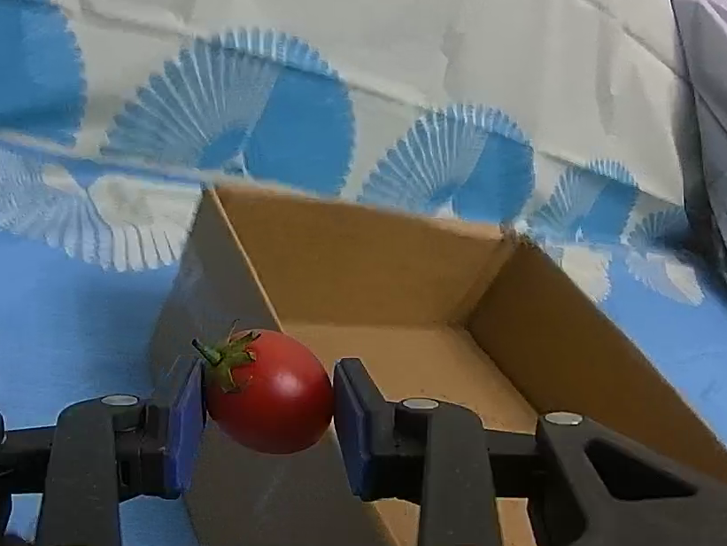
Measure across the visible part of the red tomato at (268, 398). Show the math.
Physical span ≈ 3.0 cm
Edge pixels: (256, 330), (279, 453)
Span in the image = √((279 − 256)² + (453 − 330)²) = 125 px
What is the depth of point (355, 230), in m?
0.46
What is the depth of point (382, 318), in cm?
52.4
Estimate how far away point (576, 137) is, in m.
0.88
